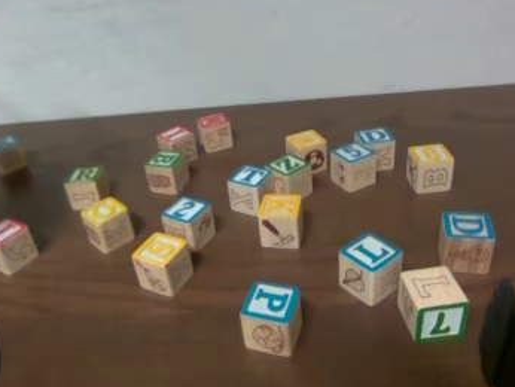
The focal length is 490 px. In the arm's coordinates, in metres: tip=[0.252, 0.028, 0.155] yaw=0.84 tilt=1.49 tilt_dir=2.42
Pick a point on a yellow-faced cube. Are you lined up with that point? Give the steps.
Yellow-faced cube: pixel (162, 256)
Where the gripper would land if it went straight down: below the image
Error right in the image ~ -0.071 m
Error up in the image ~ 0.201 m
Image right, in the arm's axes = (cos(yaw), sin(yaw)) = (cos(0.84), sin(0.84)) = (0.667, 0.745)
Image up, in the arm's axes = (-sin(yaw), cos(yaw)) = (-0.745, 0.667)
Move = error right * image right + error up * image up = -0.071 * (0.667, 0.745) + 0.201 * (-0.745, 0.667) = (-0.197, 0.081) m
Goal = tip + move = (0.252, 0.028) + (-0.197, 0.081) = (0.055, 0.109) m
Distance to move = sqrt((-0.197)**2 + 0.081**2) = 0.213 m
Lined up (within 0.02 m)? 0.213 >= 0.02, so no
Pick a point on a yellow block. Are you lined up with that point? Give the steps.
Yellow block: pixel (110, 207)
Where the gripper would land if it went straight down: below the image
Error right in the image ~ -0.123 m
Error up in the image ~ 0.268 m
Image right, in the arm's axes = (cos(yaw), sin(yaw)) = (cos(0.84), sin(0.84)) = (0.667, 0.745)
Image up, in the arm's axes = (-sin(yaw), cos(yaw)) = (-0.745, 0.667)
Move = error right * image right + error up * image up = -0.123 * (0.667, 0.745) + 0.268 * (-0.745, 0.667) = (-0.282, 0.087) m
Goal = tip + move = (0.252, 0.028) + (-0.282, 0.087) = (-0.030, 0.115) m
Distance to move = sqrt((-0.282)**2 + 0.087**2) = 0.295 m
Lined up (within 0.02 m)? 0.295 >= 0.02, so no
